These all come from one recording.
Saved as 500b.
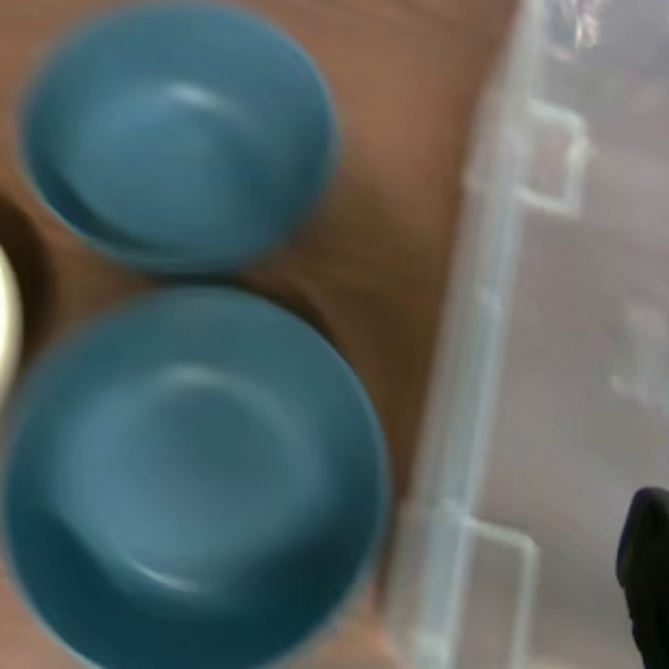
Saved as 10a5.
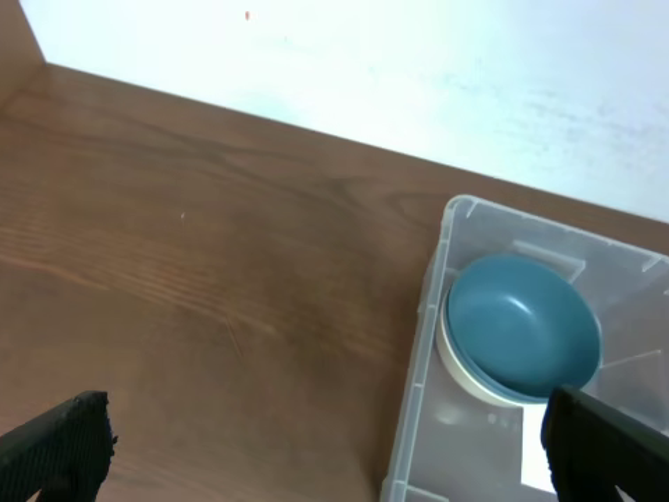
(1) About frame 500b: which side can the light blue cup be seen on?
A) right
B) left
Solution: B) left
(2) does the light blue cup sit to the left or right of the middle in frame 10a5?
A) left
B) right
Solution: B) right
